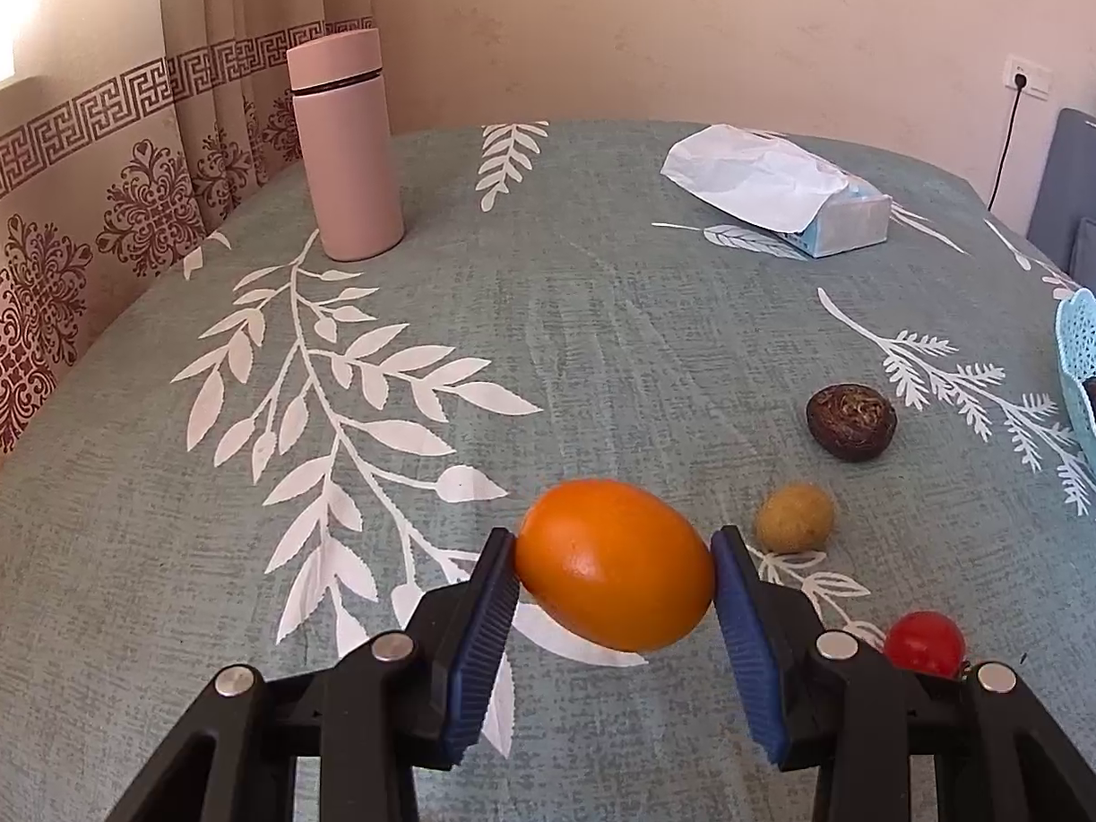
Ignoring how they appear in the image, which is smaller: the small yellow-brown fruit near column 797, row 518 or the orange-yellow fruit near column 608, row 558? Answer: the small yellow-brown fruit
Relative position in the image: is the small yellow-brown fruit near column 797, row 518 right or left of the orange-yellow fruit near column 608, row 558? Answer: right
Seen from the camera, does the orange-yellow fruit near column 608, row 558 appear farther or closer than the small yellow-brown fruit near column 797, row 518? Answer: closer
